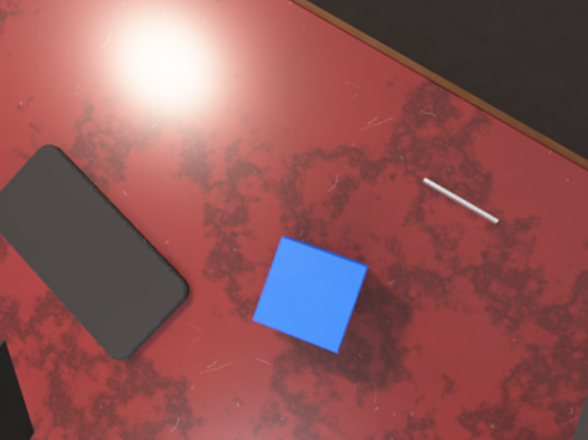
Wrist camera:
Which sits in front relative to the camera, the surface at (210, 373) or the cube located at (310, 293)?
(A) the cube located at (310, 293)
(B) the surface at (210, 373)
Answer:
(A)
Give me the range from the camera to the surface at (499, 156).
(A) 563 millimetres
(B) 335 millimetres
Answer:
(B)
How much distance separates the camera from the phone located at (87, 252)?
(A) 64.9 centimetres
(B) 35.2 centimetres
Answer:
(B)
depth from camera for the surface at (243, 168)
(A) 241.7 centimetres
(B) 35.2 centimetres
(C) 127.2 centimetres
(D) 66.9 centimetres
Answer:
(B)
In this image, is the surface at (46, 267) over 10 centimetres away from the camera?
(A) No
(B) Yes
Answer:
(B)
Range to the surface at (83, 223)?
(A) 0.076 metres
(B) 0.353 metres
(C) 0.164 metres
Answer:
(B)
